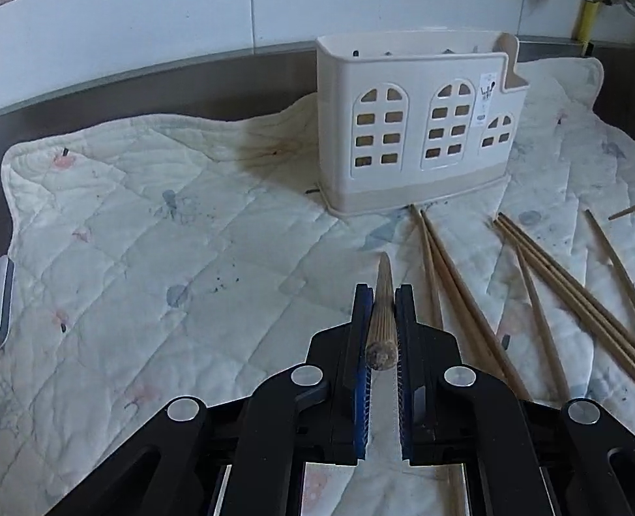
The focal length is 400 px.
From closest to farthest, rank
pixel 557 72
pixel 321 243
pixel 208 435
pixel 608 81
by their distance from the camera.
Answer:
pixel 208 435, pixel 321 243, pixel 557 72, pixel 608 81

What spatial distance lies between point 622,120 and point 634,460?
67.4 cm

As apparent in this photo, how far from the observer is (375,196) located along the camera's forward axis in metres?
0.342

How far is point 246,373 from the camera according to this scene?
0.250m

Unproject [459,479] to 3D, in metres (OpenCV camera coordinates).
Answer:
(0.072, 0.128, 0.192)

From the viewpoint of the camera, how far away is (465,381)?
3.13 inches

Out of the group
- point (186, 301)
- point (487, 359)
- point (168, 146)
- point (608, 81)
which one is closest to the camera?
point (487, 359)

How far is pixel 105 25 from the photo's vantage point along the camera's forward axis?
0.989 feet

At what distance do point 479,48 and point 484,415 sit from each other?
0.362 metres

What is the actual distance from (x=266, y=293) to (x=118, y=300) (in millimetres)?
122

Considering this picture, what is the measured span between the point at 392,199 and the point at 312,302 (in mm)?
124

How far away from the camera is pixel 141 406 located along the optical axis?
232mm

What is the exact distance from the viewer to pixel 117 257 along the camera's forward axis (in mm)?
323

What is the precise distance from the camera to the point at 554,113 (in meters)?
0.459

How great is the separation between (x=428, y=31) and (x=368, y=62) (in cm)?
10.4

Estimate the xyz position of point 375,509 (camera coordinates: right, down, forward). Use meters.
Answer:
(0.024, 0.138, 0.187)

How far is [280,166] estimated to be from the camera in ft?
1.324

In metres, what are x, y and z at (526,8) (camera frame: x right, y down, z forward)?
(0.256, -0.311, 0.383)

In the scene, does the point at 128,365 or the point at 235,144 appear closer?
the point at 128,365

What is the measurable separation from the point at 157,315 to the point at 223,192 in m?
0.145

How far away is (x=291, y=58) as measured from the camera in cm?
35.6

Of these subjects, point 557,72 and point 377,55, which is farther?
point 557,72

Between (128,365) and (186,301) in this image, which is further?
(186,301)
